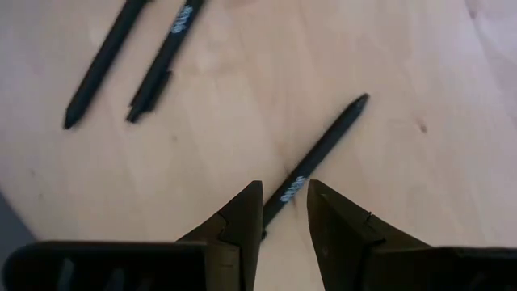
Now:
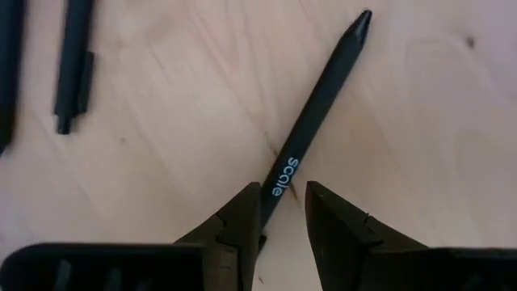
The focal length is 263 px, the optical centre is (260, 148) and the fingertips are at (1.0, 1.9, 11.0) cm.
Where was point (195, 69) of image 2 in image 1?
[244, 102]
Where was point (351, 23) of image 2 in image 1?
[355, 100]
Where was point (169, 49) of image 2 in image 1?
[228, 83]
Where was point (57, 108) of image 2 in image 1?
[134, 101]
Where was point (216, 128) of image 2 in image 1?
[249, 146]
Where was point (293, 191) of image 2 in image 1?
[295, 202]
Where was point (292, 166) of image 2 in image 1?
[299, 182]
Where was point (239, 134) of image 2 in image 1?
[265, 154]
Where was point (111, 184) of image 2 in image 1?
[155, 171]
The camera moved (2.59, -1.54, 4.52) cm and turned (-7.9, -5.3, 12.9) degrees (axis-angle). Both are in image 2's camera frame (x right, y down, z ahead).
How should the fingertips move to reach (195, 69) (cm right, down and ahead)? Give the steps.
Same point in image 1: (244, 102)
Lens distortion: small
Corrected for the turn = (244, 102) rotated by (7.9, 5.3, -12.9) degrees = (254, 66)
Shift in x = 254 - 195 = 59 px
Pixels from centre = 254 - 260 = -6 px
Depth = (focal length · move right - pixels from centre · move ahead) / shift = (263 · 2.59 - (-6) · 4.52) / 59 = (681.17 - (-27.12)) / 59 = 708.29 / 59 = 12.0 cm
Right of the camera = (x - centre x) · depth / focal length = (195 - 260) · 12.0 / 263 = -3.0 cm
Down from the camera = (y - centre y) · depth / focal length = (69 - 148) · 12.0 / 263 = -3.6 cm
From the fingertips = (right, down, depth) - fingertips = (-3.0, -3.6, 12.0) - (1.0, 1.9, 11.0) = (-4.0, -5.5, 1.0) cm
Between the fingers? no
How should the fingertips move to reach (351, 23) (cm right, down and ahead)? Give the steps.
Same point in image 1: (355, 100)
Lens distortion: small
Corrected for the turn = (355, 100) rotated by (7.9, 5.3, -12.9) degrees = (369, 34)
Shift in x = 369 - 351 = 18 px
Pixels from centre = 369 - 260 = 109 px
Depth = (focal length · move right - pixels from centre · move ahead) / shift = (263 · 2.59 - 109 · 4.52) / 18 = (681.17 - 492.68) / 18 = 188.49 / 18 = 10.5 cm
Right of the camera = (x - centre x) · depth / focal length = (351 - 260) · 10.5 / 263 = 3.6 cm
Down from the camera = (y - centre y) · depth / focal length = (23 - 148) · 10.5 / 263 = -5.0 cm
From the fingertips = (right, down, depth) - fingertips = (3.6, -5.0, 10.5) - (1.0, 1.9, 11.0) = (2.6, -6.9, -0.5) cm
Between the fingers? no
